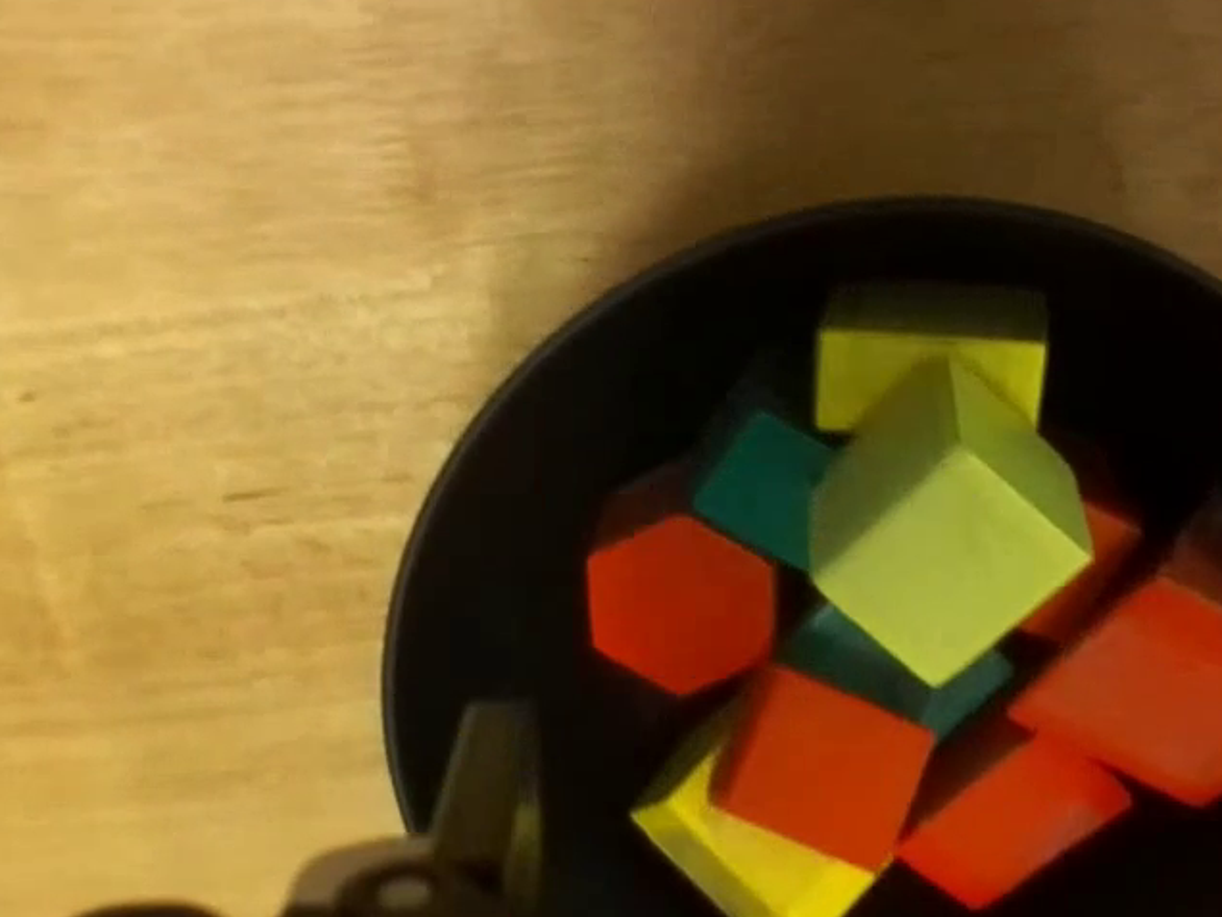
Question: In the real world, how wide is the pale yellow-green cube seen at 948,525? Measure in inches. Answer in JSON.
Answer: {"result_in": 1.7}

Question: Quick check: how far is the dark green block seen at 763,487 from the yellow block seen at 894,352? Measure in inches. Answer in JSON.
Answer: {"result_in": 1.3}

